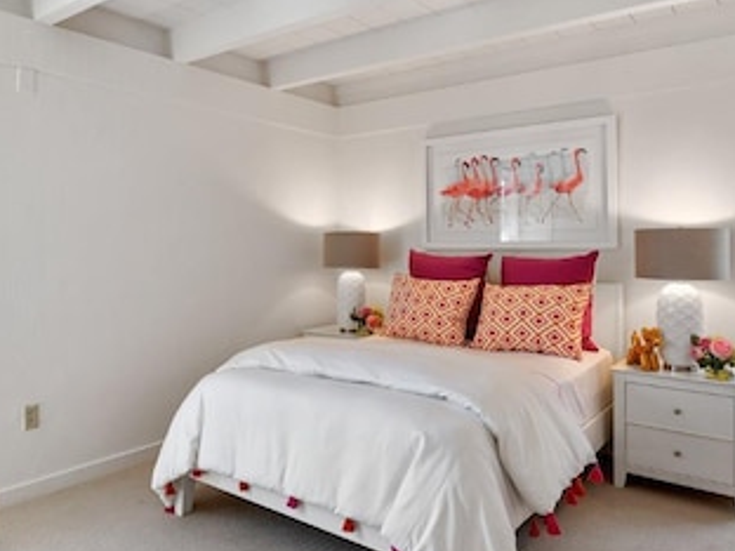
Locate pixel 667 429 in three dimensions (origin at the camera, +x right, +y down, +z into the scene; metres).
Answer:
(1.40, 0.72, 3.03)

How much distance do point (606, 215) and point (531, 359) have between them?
1106 mm

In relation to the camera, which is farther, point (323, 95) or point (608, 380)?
point (323, 95)

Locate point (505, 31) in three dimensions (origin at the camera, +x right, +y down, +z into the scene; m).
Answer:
(0.70, -1.27, 3.22)

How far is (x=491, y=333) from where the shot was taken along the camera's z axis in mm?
3337

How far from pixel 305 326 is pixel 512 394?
2.33 m

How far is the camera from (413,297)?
12.2ft

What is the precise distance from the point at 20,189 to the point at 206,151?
1.14 m

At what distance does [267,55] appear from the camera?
409 centimetres

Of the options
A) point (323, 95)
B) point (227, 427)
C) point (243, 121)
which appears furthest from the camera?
point (323, 95)

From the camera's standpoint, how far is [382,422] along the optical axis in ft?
7.14

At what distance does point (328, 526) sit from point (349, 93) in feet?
10.8

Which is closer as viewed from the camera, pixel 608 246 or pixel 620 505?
pixel 620 505

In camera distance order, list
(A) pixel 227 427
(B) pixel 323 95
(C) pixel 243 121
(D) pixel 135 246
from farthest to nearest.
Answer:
(B) pixel 323 95 > (C) pixel 243 121 > (D) pixel 135 246 > (A) pixel 227 427

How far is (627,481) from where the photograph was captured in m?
3.26

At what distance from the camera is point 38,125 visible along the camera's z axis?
2.90 metres

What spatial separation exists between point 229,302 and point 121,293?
755 millimetres

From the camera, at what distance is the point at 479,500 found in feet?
6.53

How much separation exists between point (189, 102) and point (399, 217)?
5.41 ft

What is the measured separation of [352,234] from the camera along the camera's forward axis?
4.25 meters

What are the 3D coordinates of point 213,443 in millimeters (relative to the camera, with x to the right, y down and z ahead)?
(-661, 707, 2607)

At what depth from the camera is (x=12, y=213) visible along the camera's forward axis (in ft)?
9.25

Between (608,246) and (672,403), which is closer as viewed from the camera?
(672,403)
